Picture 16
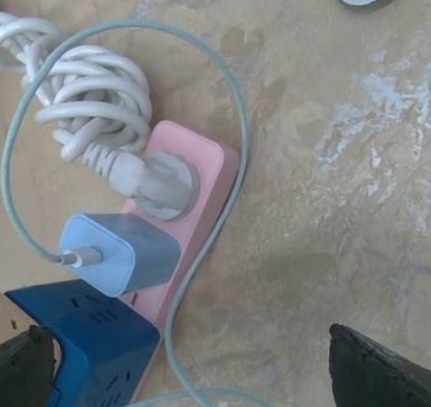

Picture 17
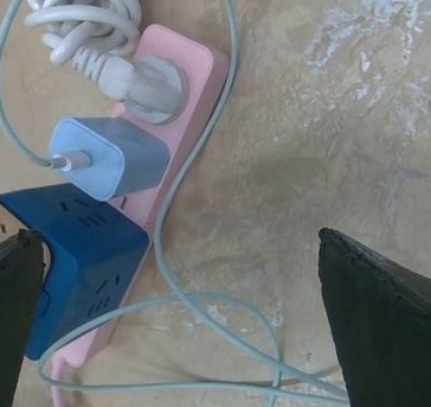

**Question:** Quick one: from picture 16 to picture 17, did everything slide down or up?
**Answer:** up

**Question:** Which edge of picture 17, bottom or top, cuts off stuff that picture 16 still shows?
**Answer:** top

